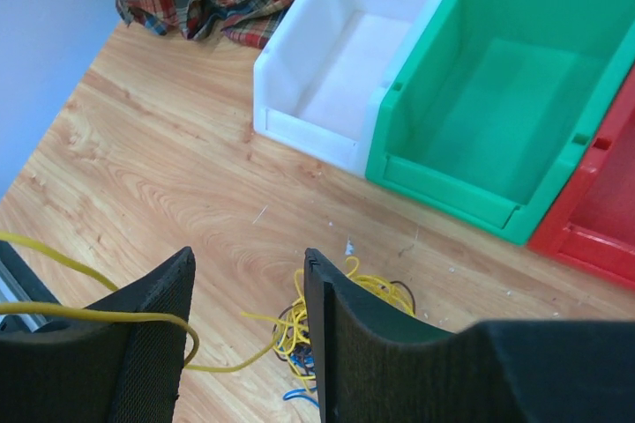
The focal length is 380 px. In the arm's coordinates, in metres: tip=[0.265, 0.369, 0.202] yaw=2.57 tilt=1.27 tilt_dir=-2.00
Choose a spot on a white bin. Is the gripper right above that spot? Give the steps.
White bin: pixel (330, 62)
Going straight down, the gripper lands at: (349, 310)
Offset right in the picture ≈ 0.002 m
Offset up in the picture ≈ 0.247 m
Picture right, in the arm's axes = (cos(yaw), sin(yaw)) = (cos(2.57), sin(2.57)) = (-0.841, 0.541)
Picture up, in the arm's axes = (-sin(yaw), cos(yaw)) = (-0.541, -0.841)
Move = offset right * picture right + offset up * picture up = 0.002 * (-0.841, 0.541) + 0.247 * (-0.541, -0.841) = (-0.135, -0.207) m
New position = tip + move = (0.265, 0.369) + (-0.135, -0.207) = (0.130, 0.162) m
Distance to move = sqrt((-0.135)^2 + (-0.207)^2) = 0.247 m
Lined up (within 0.02 m)? 0.247 >= 0.02, so no
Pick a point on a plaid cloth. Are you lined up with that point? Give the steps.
Plaid cloth: pixel (251, 17)
Going straight down, the gripper lands at: (349, 310)
Offset right in the picture ≈ -0.080 m
Offset up in the picture ≈ 0.324 m
Picture right, in the arm's axes = (cos(yaw), sin(yaw)) = (cos(2.57), sin(2.57)) = (-0.841, 0.541)
Picture up, in the arm's axes = (-sin(yaw), cos(yaw)) = (-0.541, -0.841)
Move = offset right * picture right + offset up * picture up = -0.080 * (-0.841, 0.541) + 0.324 * (-0.541, -0.841) = (-0.108, -0.316) m
New position = tip + move = (0.265, 0.369) + (-0.108, -0.316) = (0.157, 0.053) m
Distance to move = sqrt((-0.108)^2 + (-0.316)^2) = 0.334 m
Lined up (within 0.02 m)? 0.334 >= 0.02, so no
